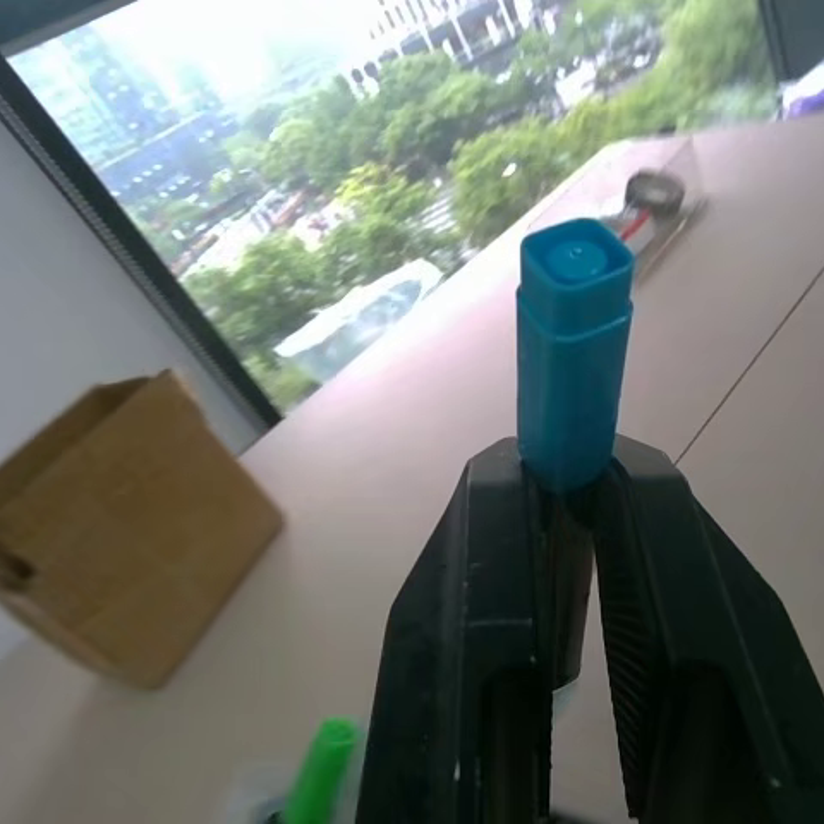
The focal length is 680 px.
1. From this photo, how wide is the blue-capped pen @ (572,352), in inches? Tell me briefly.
The blue-capped pen @ (572,352) is approximately 0.5 in in width.
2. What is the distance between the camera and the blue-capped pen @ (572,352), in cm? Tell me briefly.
From where the picture was taken, the blue-capped pen @ (572,352) is about 7.3 cm away.
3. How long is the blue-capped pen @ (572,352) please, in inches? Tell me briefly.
The physical length of the blue-capped pen @ (572,352) comes to roughly 1.3 in.
